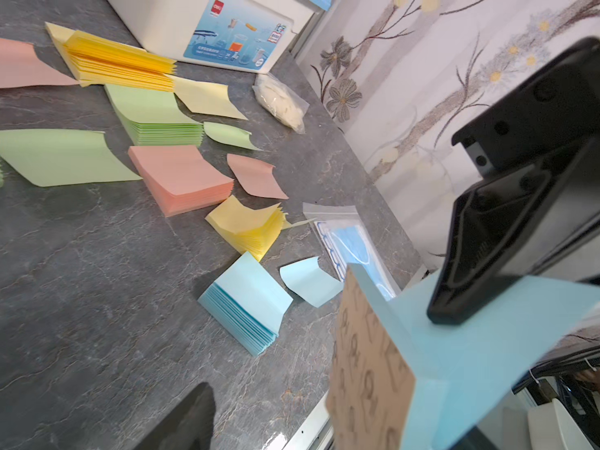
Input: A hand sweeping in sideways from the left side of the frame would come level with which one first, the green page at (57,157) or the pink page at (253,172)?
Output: the green page
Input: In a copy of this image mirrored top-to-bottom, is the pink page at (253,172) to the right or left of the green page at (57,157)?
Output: right
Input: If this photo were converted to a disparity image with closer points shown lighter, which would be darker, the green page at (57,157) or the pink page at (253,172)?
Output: the pink page
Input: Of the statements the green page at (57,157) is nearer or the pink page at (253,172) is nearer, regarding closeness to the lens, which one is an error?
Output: the pink page is nearer
